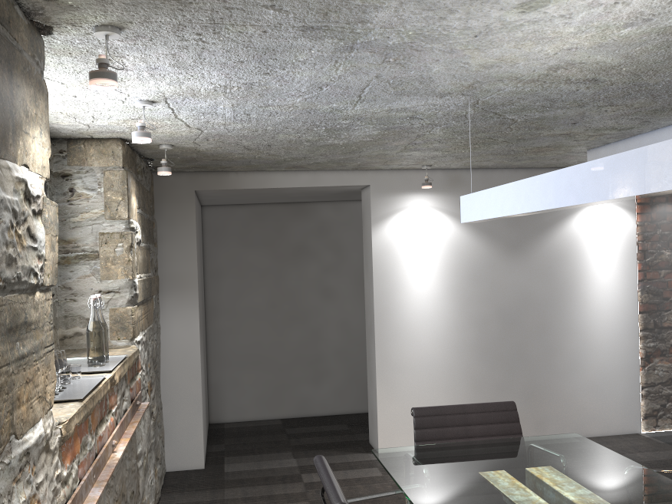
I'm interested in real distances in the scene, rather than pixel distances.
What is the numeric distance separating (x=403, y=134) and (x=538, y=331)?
7.91 feet

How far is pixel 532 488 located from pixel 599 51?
1.46m

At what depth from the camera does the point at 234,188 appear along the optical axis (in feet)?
16.3

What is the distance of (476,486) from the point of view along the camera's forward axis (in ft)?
7.51

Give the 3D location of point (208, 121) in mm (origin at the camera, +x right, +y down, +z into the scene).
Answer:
(-595, -607, 3184)

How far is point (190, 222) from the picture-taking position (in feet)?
16.1

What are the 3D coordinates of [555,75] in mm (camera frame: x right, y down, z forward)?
(816, -655, 2537)

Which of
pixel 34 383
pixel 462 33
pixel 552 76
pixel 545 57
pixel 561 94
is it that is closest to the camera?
pixel 34 383

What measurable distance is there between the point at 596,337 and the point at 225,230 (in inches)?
131

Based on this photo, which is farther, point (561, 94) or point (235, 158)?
point (235, 158)

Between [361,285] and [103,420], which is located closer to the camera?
[103,420]

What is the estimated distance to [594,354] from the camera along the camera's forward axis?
540cm

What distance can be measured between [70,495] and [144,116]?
1.48 m

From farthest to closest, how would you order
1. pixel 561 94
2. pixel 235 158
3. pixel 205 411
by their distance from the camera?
pixel 205 411, pixel 235 158, pixel 561 94

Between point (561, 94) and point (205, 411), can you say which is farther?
point (205, 411)

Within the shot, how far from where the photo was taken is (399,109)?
3037 mm

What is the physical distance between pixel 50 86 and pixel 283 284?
4.04 m

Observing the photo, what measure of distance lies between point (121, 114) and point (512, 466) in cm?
216

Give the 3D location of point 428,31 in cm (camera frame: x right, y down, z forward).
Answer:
(27, -64, 199)

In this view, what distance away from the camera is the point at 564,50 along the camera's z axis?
2.22 meters

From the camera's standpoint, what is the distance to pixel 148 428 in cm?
386

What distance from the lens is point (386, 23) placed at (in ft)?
6.27

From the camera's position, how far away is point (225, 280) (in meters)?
6.28
